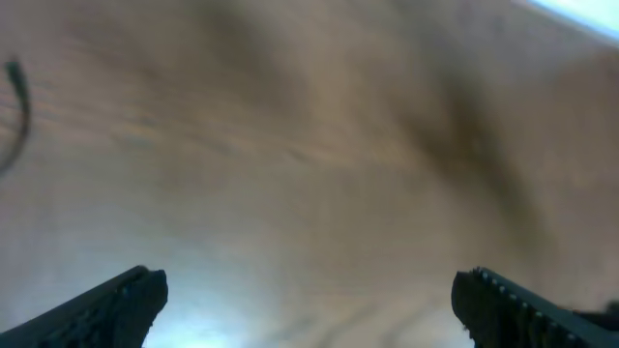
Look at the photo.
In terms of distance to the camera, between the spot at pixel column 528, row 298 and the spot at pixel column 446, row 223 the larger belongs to the spot at pixel column 446, row 223.
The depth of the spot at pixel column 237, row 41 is 35.0 cm.
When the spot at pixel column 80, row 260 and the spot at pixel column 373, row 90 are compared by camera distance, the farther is the spot at pixel column 373, row 90.
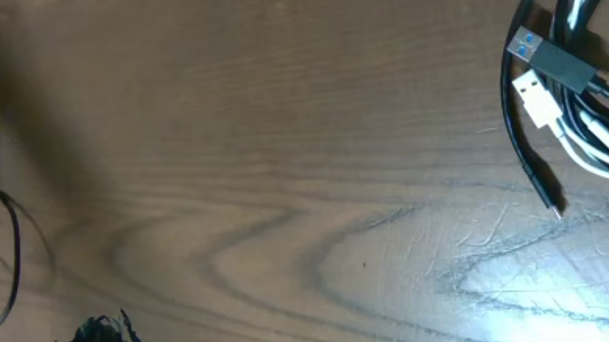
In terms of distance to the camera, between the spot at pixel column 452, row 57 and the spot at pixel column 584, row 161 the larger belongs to the spot at pixel column 452, row 57.
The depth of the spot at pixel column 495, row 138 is 24.9 cm.
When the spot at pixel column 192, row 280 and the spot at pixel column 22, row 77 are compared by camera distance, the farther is the spot at pixel column 22, row 77.
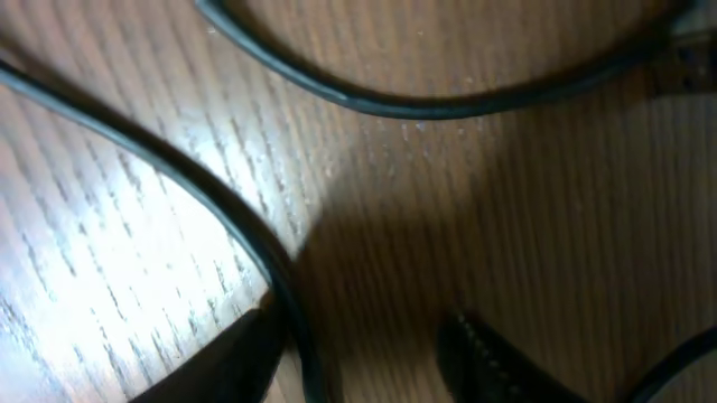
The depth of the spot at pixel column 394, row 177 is 8.8 cm.
